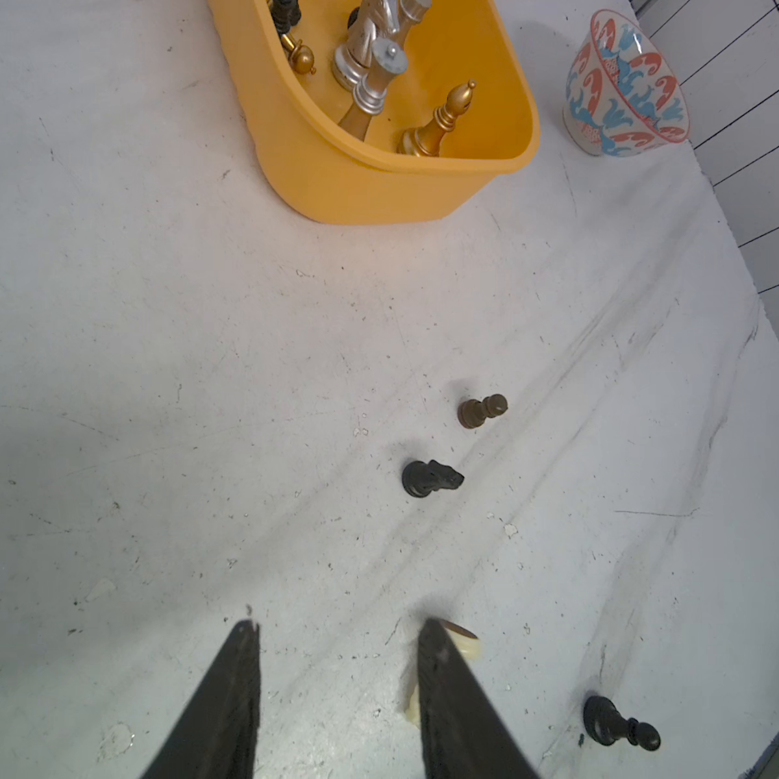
* **tool tip to the brown pawn near (474, 409) along axis:** 15cm
* **lateral gap to the brown pawn near (474, 409):** 8cm to the right
